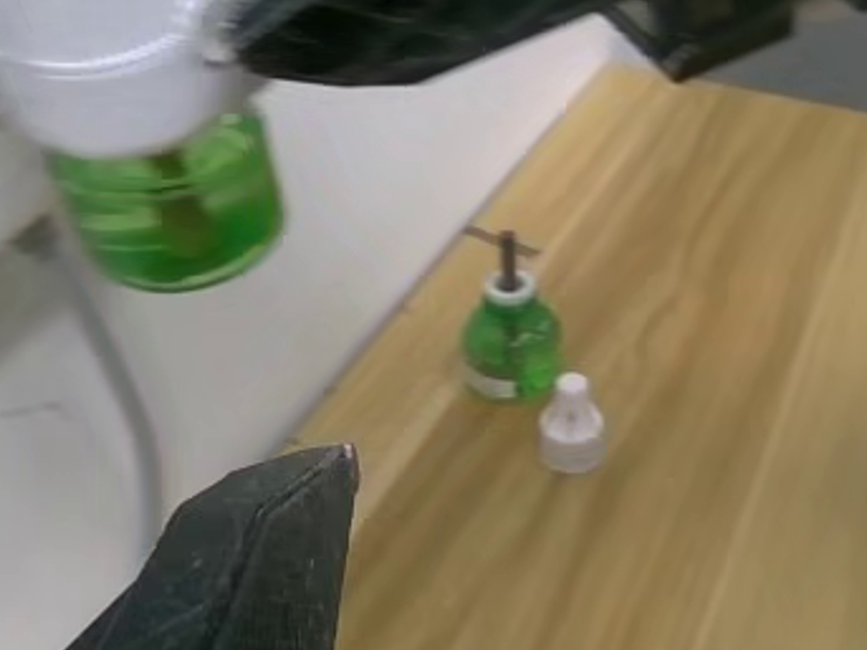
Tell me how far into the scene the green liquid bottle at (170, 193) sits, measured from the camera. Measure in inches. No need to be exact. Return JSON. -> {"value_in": 8}
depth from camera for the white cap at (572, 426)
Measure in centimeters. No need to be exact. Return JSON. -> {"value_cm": 41}
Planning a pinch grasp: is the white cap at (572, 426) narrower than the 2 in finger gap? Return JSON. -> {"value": true}
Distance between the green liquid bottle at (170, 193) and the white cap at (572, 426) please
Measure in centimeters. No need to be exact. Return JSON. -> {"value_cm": 23}
